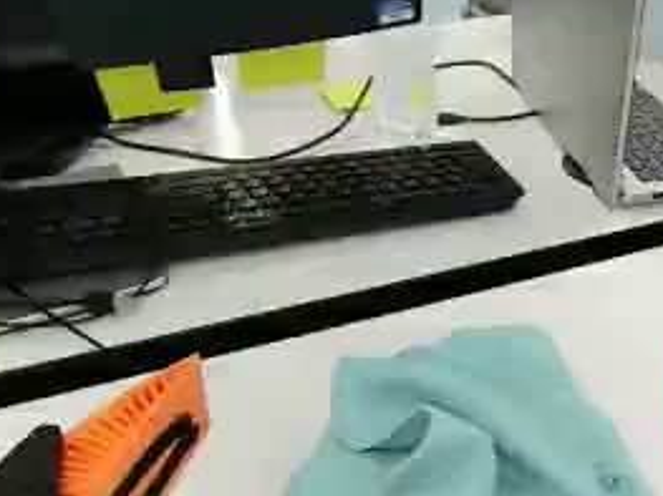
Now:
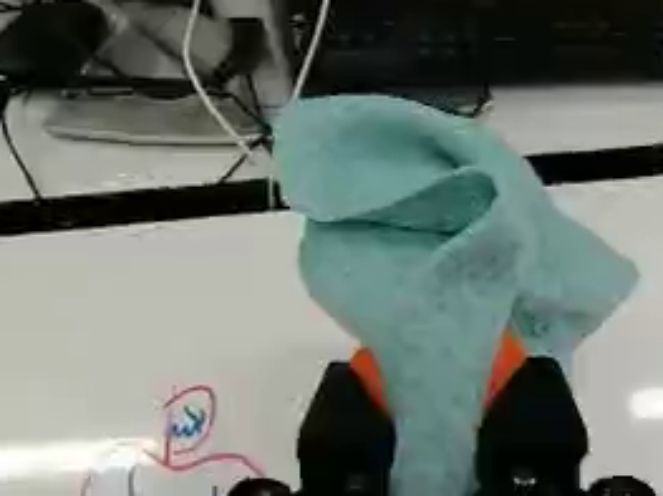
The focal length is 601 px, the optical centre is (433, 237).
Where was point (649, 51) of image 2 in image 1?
[325, 209]
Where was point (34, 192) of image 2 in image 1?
out of view
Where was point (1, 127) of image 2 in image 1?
out of view
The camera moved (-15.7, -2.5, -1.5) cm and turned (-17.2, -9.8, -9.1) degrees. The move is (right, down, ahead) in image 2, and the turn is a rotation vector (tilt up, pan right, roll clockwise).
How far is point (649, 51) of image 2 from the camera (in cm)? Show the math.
In image 1: (325, 209)
Lens distortion: small
Corrected for the turn = (325, 209) rotated by (17.2, 9.8, 9.1) degrees = (447, 12)
Disparity in x = 447 − 649 = -202 px
Pixels from centre = 447 − 433 = 14 px
Depth = (focal length × move right − pixels from centre × move ahead) / disparity = (601 × (-15.7) − 14 × (-1.5)) / (-202) = (-9435.7 − (-21)) / (-202) = -9414.7 / (-202) = 46.6 cm
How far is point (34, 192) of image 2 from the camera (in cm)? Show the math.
In image 1: out of view, so can't triangulate
Estimated depth ≈ 41.3 cm
